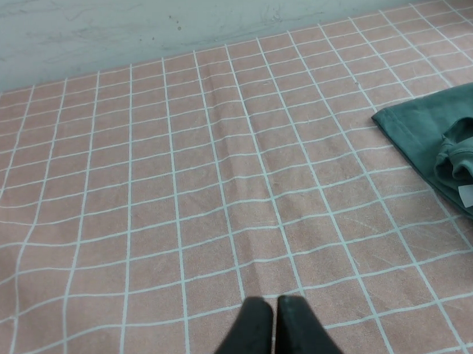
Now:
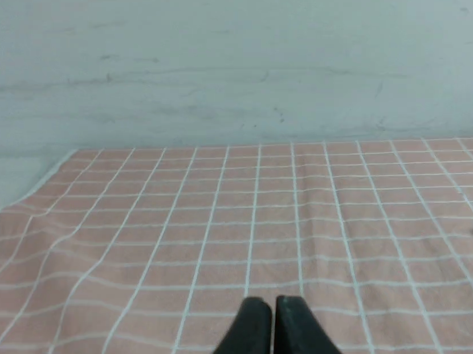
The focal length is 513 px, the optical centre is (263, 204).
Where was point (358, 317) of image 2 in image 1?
[277, 230]
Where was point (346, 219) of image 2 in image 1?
[257, 132]
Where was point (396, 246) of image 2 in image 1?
[304, 151]
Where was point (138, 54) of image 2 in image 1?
out of view
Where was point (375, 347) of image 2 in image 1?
[293, 254]
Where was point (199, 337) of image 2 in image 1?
[146, 279]
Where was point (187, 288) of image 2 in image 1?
[124, 233]
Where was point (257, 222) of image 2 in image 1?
[176, 150]
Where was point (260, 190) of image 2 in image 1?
[172, 113]
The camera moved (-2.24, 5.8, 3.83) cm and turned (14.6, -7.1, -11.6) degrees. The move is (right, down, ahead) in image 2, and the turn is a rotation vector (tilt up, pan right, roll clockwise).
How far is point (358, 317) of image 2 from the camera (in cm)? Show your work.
Match in image 1: (277, 230)
Lens distortion: small
Without the rotation = (277, 230) rotated by (-14.6, 7.1, 11.6) degrees = (324, 375)
Parallax in y = 375 - 317 = 58 px
Pixels from centre = 375 - 204 = 171 px
Depth = (focal length * move down - pixels from centre * move ahead) / parallax = (513 * 5.8 - 171 * 3.83) / 58 = (2975.4 - 654.93) / 58 = 2320.47 / 58 = 40.0 cm
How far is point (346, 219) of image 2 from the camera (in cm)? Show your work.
Match in image 1: (257, 132)
Lens distortion: small
Without the rotation = (257, 132) rotated by (-14.6, 7.1, 11.6) degrees = (322, 269)
Parallax in y = 269 - 219 = 50 px
Pixels from centre = 269 - 204 = 65 px
Depth = (focal length * move down - pixels from centre * move ahead) / parallax = (513 * 5.8 - 65 * 3.83) / 50 = (2975.4 - 248.95) / 50 = 2726.45 / 50 = 54.5 cm
